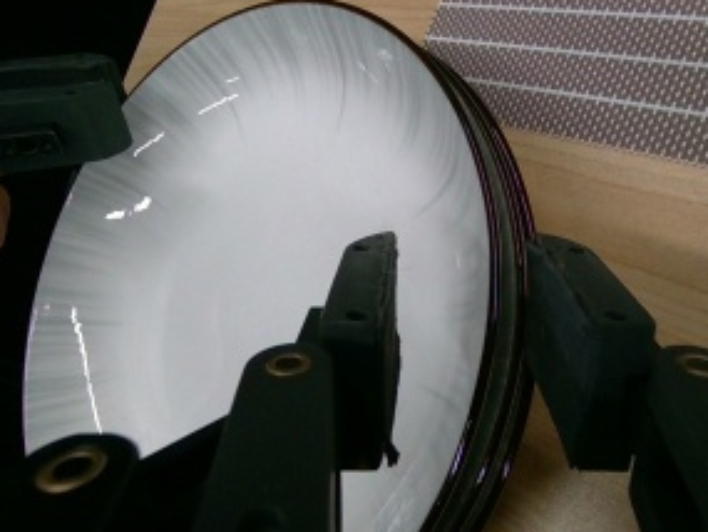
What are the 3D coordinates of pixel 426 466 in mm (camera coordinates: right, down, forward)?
(15, 42, 113)

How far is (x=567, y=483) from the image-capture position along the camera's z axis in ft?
0.418

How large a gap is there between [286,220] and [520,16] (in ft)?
0.325

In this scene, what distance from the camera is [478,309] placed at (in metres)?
0.127

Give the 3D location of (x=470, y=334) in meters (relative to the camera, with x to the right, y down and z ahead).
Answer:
(0.028, 0.016, 0.125)

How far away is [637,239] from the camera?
12.9cm

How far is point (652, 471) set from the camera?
0.196ft

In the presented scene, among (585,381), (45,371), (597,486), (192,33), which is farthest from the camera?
(192,33)

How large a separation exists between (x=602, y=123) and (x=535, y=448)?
89 millimetres

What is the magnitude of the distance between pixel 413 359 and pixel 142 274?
4.56 inches

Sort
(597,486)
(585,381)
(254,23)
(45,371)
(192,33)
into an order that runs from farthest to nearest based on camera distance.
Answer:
(192,33) > (45,371) > (254,23) > (597,486) > (585,381)

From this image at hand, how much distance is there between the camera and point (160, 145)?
0.647 ft

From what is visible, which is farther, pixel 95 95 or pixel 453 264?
pixel 95 95

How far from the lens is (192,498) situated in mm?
66

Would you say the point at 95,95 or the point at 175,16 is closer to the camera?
the point at 95,95

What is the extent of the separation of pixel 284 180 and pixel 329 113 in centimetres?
2.8

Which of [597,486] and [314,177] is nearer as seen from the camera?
[597,486]

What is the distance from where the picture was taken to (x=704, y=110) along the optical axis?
12.4 cm

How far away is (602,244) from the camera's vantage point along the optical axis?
0.134 metres

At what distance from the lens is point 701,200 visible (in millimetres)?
121

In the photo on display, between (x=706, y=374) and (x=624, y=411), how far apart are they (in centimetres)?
1.1

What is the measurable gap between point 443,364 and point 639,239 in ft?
0.192

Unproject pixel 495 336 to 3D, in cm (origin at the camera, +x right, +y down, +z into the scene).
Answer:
(2.2, 1.1, 8.2)
